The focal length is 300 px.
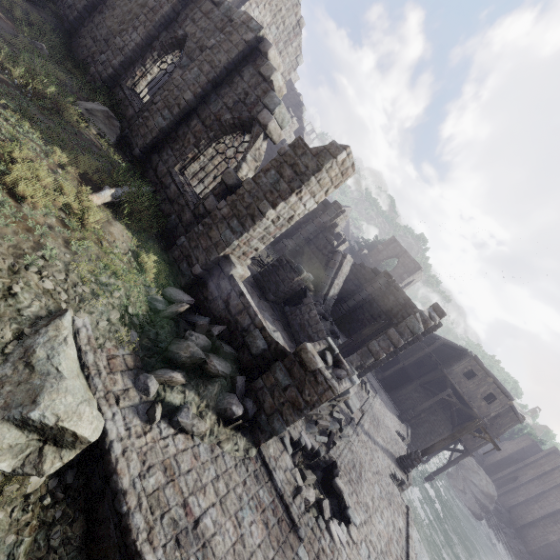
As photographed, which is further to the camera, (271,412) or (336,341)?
(336,341)

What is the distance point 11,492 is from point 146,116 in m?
11.2

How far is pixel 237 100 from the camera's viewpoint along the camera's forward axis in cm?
978

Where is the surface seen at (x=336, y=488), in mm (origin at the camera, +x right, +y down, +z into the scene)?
(1737, 6394, 9438)

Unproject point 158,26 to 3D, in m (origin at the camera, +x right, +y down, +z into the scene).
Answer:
(-4.79, -10.00, 11.86)

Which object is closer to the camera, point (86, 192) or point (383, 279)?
point (86, 192)

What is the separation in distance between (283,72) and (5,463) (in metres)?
26.0

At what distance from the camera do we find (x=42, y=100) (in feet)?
25.9

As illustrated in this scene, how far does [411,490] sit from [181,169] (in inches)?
1025

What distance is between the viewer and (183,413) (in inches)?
222

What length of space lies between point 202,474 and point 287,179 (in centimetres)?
694

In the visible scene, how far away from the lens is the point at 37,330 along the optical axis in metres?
4.40

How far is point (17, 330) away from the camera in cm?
427

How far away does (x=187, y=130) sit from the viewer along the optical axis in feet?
34.0

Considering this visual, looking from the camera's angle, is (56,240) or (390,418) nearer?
(56,240)

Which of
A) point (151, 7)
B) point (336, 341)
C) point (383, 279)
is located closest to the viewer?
point (151, 7)

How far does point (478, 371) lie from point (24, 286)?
32.9 meters

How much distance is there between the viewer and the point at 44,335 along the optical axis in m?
4.35

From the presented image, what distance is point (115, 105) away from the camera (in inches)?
458

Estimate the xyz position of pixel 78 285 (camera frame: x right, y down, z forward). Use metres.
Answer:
(-3.74, 0.10, 5.60)

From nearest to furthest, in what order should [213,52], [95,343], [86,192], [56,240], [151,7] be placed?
[95,343]
[56,240]
[86,192]
[213,52]
[151,7]

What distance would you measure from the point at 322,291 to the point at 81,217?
17.1 m

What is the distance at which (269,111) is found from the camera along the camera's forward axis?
914cm
